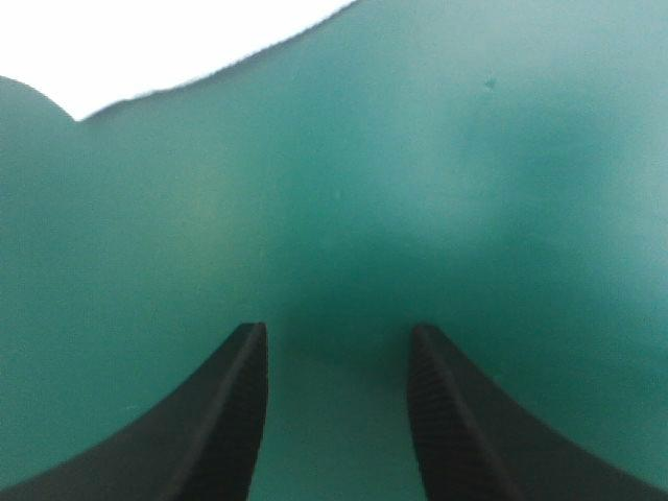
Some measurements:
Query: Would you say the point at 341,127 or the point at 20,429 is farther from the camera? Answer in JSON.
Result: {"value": "point at 20,429"}
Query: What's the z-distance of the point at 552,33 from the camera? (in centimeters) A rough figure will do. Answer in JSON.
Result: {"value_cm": 10}
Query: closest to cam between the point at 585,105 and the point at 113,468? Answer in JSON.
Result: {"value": "point at 113,468"}
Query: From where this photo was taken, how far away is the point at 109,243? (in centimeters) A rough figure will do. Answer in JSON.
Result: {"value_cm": 15}
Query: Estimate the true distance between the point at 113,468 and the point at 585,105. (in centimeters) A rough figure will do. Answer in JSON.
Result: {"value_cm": 10}
